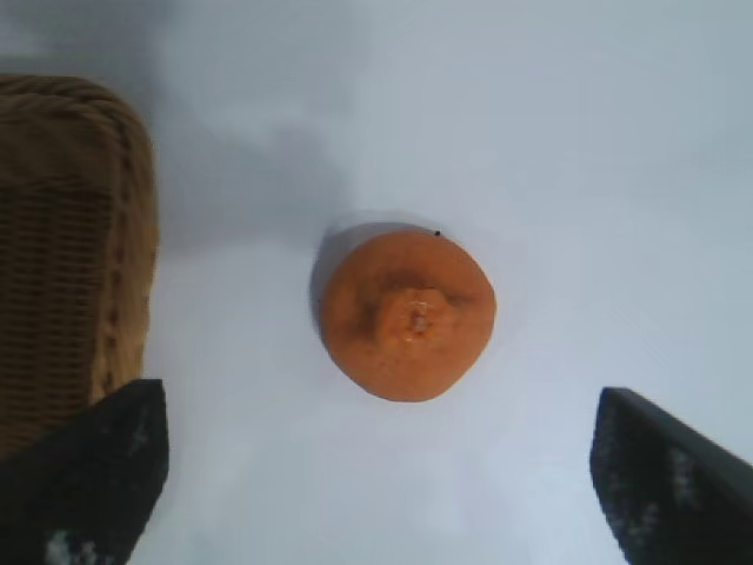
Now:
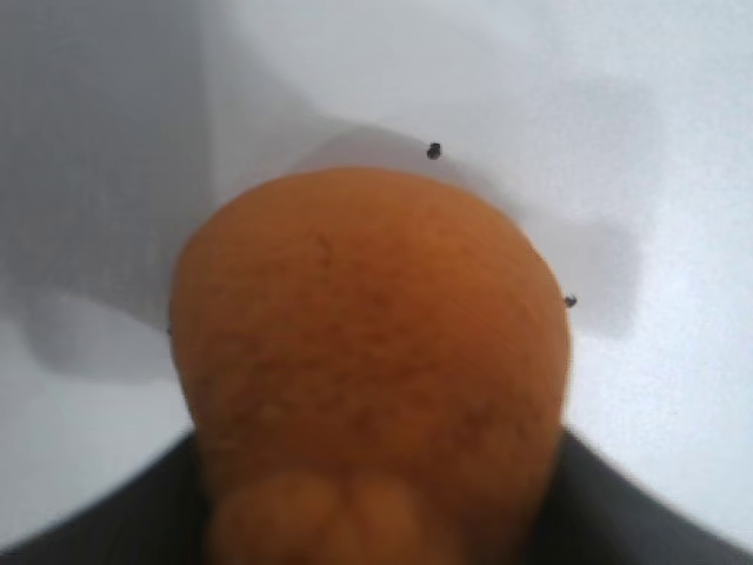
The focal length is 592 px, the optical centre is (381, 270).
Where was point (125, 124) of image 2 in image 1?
[327, 209]
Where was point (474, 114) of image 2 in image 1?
[456, 217]
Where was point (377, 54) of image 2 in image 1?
[423, 194]
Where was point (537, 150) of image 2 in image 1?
[478, 233]
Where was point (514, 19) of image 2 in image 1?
[471, 187]
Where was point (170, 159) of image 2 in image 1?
[341, 224]
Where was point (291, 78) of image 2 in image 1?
[392, 199]
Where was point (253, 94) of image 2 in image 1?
[377, 203]
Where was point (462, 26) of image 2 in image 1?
[453, 187]
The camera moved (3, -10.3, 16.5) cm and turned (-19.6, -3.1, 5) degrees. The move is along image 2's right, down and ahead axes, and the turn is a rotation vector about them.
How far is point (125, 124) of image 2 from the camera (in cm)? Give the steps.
In image 1: (327, 209)
Lens distortion: small
With the camera's turn undone = (327, 209) rotated by (19.6, 3.1, -5) degrees = (341, -7)
Disparity in x = 341 - 125 = 216 px
Pixels from centre = 341 - 381 = -40 px
Depth = (focal length × move right - pixels from centre × move ahead) / disparity = (592 × 3 - (-40) × 16.5) / 216 = (1776 - (-660)) / 216 = 2436 / 216 = 11.3 cm
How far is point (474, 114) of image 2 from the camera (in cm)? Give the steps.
In image 1: (456, 217)
Lens distortion: small
With the camera's turn undone = (456, 217) rotated by (19.6, 3.1, -5) degrees = (483, -13)
Disparity in y = -13 - 114 = -127 px
Pixels from centre = -13 - 270 = -283 px
Depth = (focal length × move down - pixels from centre × move ahead) / disparity = (592 × (-10.3) - (-283) × 16.5) / (-127) = (-6097.6 - (-4669.5)) / (-127) = -1428.1 / (-127) = 11.2 cm
